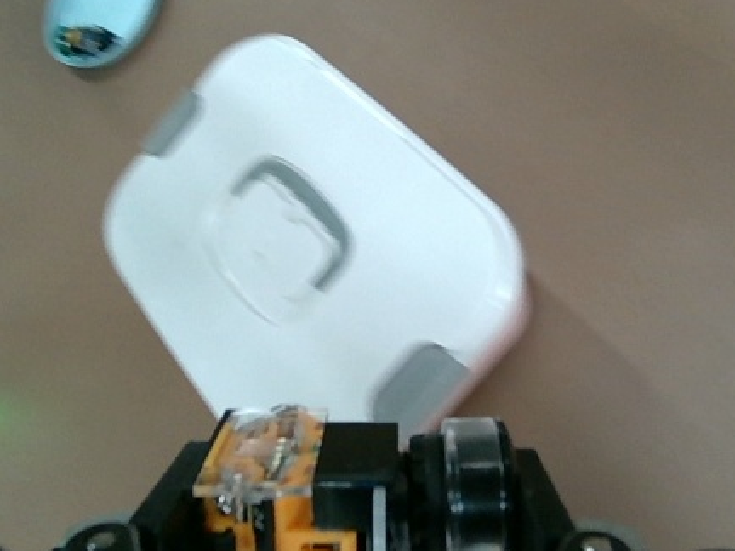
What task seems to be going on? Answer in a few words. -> Possibly handling small parts near a container
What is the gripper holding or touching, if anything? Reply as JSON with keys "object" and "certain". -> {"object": "possibly an orange and black part with a clear cover", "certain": false}
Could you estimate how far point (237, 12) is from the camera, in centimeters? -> Close to 76.1 centimeters.
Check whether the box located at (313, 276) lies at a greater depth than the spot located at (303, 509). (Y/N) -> Y
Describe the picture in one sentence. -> A white lidded box with grey latches and a grey handle sits on a brown surface, with a pale dish holding a small part at the upper left and black, orange and clear parts at the bottom edge.
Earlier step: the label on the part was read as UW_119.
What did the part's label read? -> UW_119
